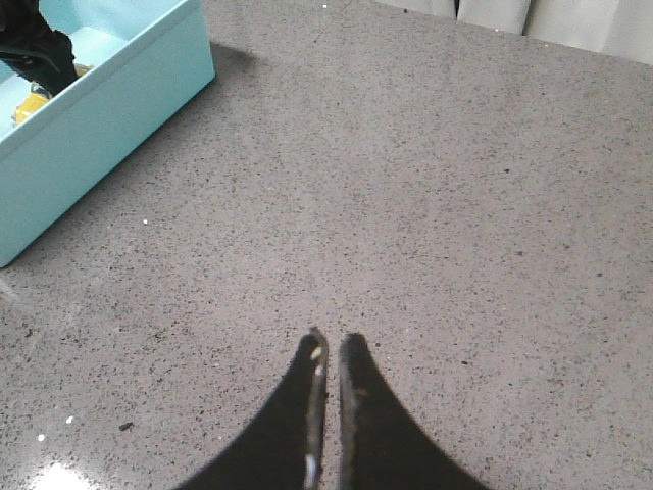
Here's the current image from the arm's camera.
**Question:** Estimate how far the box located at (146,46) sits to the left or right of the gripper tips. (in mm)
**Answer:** It's 161 mm to the left.

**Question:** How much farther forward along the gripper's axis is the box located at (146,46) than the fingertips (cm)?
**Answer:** Roughly 38.9 cm ahead of the tips.

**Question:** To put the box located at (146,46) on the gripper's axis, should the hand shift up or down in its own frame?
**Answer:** You'd move up.

